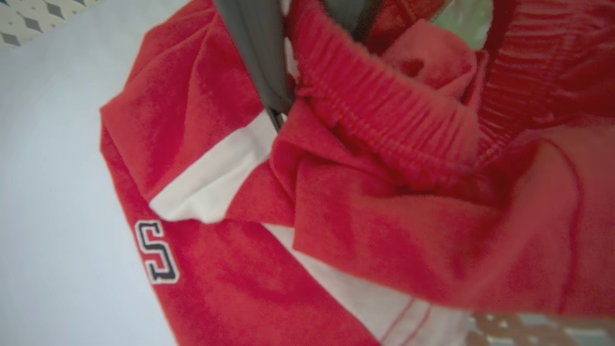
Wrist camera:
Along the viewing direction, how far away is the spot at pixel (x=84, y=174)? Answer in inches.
It's about 4.2 inches away.
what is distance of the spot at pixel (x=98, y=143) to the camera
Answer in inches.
Depth: 4.3 inches.
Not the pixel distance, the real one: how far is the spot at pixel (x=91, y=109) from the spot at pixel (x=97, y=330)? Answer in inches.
Somewhere around 3.9 inches.
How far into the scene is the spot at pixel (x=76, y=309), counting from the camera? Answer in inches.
The depth is 3.6 inches.
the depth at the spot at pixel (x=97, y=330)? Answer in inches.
The camera is 3.6 inches from the spot at pixel (x=97, y=330).
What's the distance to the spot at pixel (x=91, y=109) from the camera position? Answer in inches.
Its depth is about 4.4 inches.
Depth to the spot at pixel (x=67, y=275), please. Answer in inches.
Close to 3.7 inches.
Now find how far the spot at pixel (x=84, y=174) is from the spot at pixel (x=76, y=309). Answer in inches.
About 2.3 inches, straight-line.
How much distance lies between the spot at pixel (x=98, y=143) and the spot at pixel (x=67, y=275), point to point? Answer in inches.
I'd say 2.3 inches.
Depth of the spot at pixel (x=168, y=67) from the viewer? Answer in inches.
3.9 inches from the camera.
